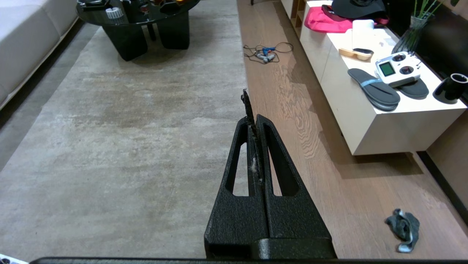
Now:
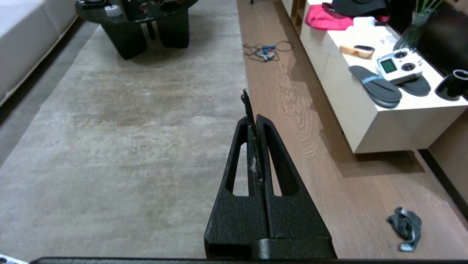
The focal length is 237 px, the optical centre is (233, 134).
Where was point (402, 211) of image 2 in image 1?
[400, 212]
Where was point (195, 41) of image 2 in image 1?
[195, 42]
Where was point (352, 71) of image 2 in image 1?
[351, 74]
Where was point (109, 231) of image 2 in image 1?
[110, 232]
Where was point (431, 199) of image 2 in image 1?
[429, 200]
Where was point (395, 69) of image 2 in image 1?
[393, 72]
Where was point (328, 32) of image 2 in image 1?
[327, 34]
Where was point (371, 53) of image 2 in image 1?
[370, 56]
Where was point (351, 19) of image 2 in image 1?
[350, 21]
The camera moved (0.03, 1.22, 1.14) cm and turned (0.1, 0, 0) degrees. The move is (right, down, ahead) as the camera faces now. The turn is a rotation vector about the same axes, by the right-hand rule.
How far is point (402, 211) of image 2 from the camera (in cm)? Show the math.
Same point in image 1: (400, 212)
Lens distortion: small
Without the rotation = (400, 212) rotated by (-0.1, 0, 0) degrees = (400, 212)
Disparity in x = 400 - 402 = -2 px, too small to triangulate
Estimated depth ≈ 101.8 cm
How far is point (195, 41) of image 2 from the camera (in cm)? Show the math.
Same point in image 1: (195, 42)
Lens distortion: small
Without the rotation = (195, 42) rotated by (-0.1, 0, 0) degrees = (195, 42)
Disparity in y = 42 - 41 = 1 px, too small to triangulate
Estimated depth ≈ 207.9 cm
